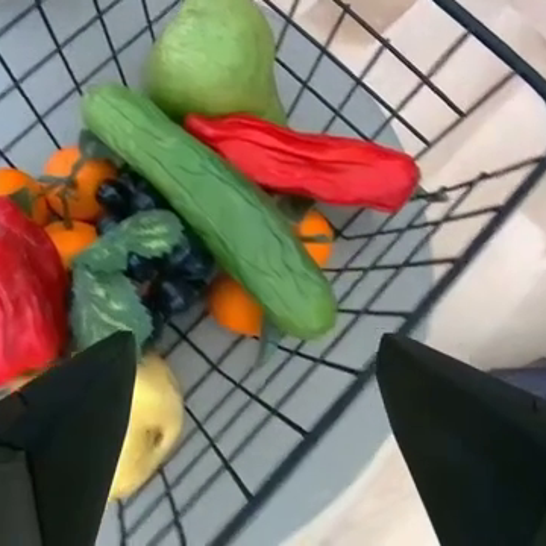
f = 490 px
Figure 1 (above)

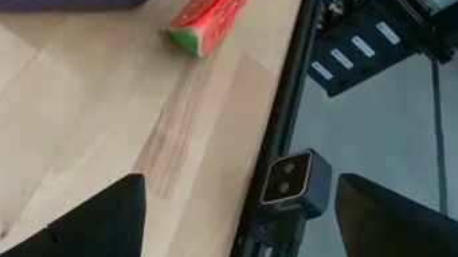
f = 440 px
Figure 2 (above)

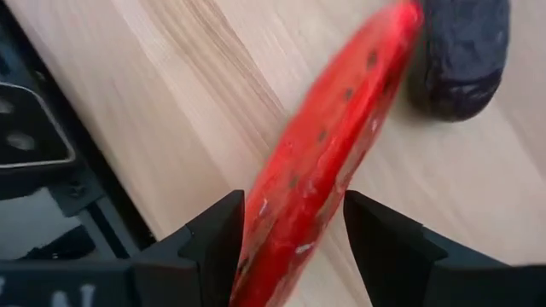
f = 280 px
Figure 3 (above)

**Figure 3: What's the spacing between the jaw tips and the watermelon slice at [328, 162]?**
The watermelon slice at [328, 162] sits 2.3 centimetres from the gripper's fingertips.

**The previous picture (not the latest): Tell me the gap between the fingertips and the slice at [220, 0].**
The slice at [220, 0] is located 25.4 centimetres from the end effector's fingertips.

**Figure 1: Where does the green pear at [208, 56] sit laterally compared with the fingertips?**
Lining my fingers up with the green pear at [208, 56] takes a sideways move of 1.1 centimetres to the left.

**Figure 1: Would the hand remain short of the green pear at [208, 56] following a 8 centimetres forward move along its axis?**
Yep

